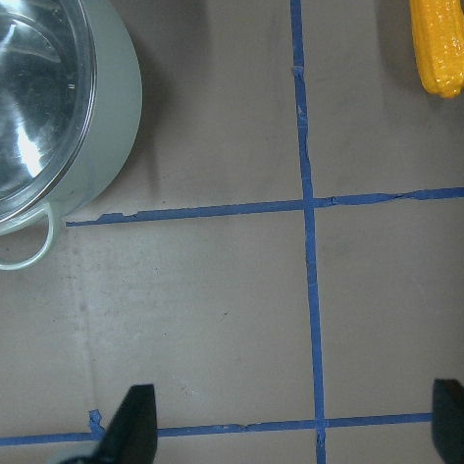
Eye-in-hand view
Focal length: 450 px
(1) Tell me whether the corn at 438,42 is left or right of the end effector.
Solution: right
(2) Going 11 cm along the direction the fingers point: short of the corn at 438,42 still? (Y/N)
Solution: Y
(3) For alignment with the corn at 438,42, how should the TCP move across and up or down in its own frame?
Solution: right 14.7 cm, then up 19.9 cm
